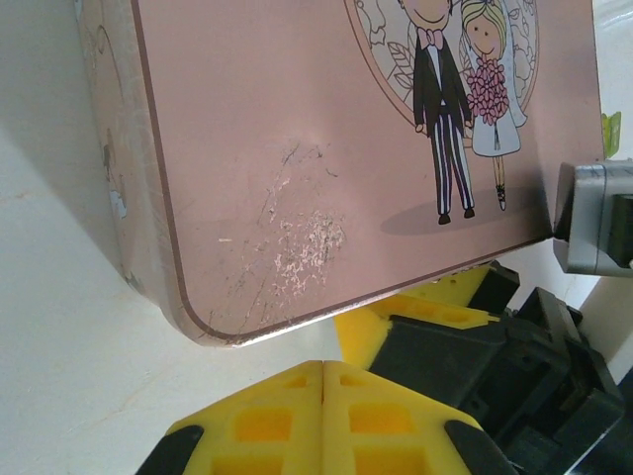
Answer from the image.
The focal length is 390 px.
closer one (pixel <153, 56>, pixel <348, 108>) - pixel <153, 56>
3D dist pixel <558, 431> to pixel <131, 434> - 15.9 centimeters
pixel <597, 23> to pixel <281, 171> straight line - 49.8 centimeters
camera-to-pixel <131, 434> distance - 15.8 centimeters
estimated 3D distance, pixel <161, 351> to pixel <348, 108> - 12.5 centimeters
range to pixel <597, 23> - 42.4 centimeters
sensor-to-pixel <161, 351> distance - 16.5 centimeters
pixel <558, 431> z distance from camera - 12.4 centimeters
